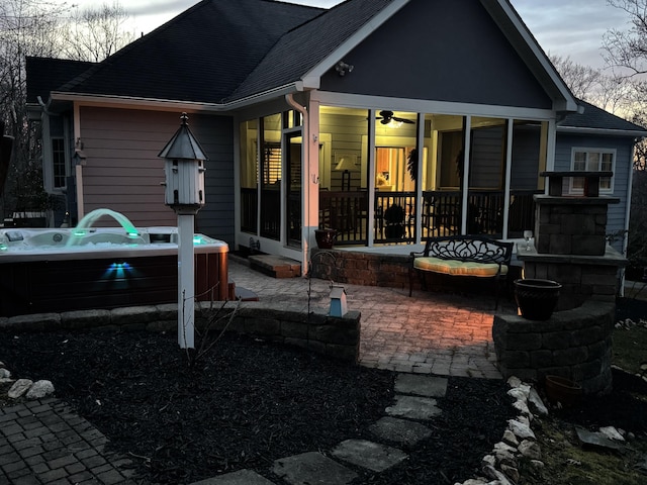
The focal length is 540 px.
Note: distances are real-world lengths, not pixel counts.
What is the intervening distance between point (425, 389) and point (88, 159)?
291 inches

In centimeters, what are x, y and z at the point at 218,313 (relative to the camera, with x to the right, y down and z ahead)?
(-90, 61, 470)

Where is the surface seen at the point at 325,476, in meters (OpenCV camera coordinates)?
(0.01, 1.17, 2.72)

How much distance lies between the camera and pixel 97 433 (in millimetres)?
3006

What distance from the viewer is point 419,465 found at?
2902 millimetres

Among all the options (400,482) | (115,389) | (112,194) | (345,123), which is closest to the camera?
(400,482)

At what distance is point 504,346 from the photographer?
4.40 metres

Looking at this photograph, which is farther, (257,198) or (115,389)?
(257,198)

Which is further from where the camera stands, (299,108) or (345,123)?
(345,123)

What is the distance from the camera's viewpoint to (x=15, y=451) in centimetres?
281

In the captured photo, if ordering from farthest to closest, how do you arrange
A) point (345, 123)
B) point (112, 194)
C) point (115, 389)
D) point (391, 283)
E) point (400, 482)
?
point (345, 123) > point (112, 194) > point (391, 283) > point (115, 389) > point (400, 482)

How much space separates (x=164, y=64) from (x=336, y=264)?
535cm

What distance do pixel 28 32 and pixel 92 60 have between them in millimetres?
10797

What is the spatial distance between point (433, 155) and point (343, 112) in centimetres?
236

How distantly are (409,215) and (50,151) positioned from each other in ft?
25.5

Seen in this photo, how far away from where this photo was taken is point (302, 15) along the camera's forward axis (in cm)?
1392

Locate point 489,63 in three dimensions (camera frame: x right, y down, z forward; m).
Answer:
(2.94, -3.17, 9.62)

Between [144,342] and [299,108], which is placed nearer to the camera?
[144,342]

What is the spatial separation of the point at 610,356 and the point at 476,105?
567cm

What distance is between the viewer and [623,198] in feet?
45.9

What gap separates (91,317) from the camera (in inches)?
182

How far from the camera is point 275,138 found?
1005cm

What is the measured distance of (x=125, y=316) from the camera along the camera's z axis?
467 centimetres
